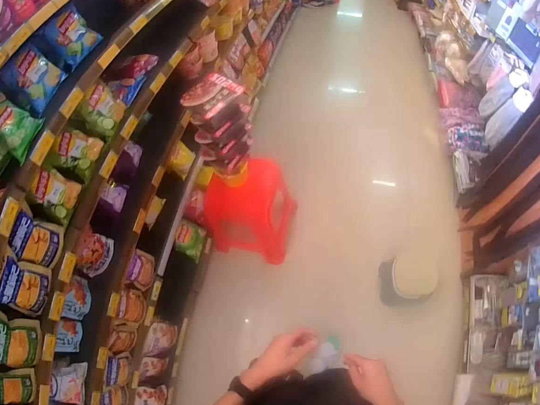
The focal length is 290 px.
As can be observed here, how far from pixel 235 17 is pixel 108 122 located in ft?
3.703

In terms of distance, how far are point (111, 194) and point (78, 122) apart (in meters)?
0.324

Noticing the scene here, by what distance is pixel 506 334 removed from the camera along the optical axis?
0.874 m

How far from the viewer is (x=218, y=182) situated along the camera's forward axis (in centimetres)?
128.7

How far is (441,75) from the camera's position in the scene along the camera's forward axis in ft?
6.144

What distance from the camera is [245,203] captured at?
1307 millimetres

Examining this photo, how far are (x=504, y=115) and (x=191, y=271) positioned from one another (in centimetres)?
181.5

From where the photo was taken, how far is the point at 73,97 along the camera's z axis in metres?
0.602

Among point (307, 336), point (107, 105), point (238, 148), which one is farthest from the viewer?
point (238, 148)

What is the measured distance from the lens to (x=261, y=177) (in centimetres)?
129.5

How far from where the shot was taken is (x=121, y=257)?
95.7 centimetres

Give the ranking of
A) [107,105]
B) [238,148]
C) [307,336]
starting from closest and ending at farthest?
[307,336], [107,105], [238,148]

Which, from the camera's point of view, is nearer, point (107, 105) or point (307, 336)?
point (307, 336)

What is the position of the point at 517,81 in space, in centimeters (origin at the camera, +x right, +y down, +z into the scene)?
(124.5, -63.0, 95.8)

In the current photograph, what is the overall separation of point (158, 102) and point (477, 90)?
7.387 ft

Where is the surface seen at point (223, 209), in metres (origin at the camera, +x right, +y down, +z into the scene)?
(-0.219, 0.034, 1.338)

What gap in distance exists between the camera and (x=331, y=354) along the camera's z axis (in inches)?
48.71

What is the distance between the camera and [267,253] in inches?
57.42

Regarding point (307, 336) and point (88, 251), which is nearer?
point (307, 336)

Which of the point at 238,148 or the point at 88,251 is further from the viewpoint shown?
the point at 238,148

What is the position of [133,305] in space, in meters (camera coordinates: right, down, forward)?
(-0.565, 0.416, 1.029)

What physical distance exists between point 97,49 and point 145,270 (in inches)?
33.58

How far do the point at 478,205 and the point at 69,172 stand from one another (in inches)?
72.27
